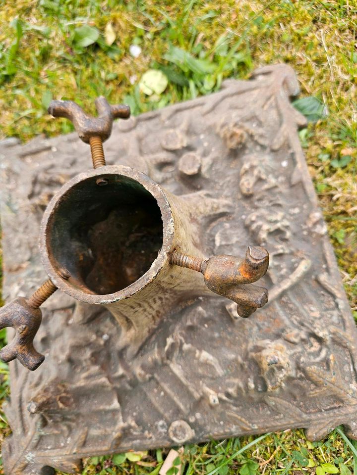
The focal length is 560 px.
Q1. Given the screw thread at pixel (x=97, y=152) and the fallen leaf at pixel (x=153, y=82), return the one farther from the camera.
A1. the fallen leaf

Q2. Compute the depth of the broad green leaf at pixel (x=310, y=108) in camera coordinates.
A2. around 39.1 cm

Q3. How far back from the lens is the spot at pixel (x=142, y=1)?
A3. around 43.6 cm

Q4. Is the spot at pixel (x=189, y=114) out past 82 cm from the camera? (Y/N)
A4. N

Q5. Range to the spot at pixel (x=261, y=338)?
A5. around 32.6 cm

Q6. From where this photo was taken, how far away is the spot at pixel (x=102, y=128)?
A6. around 31.7 cm

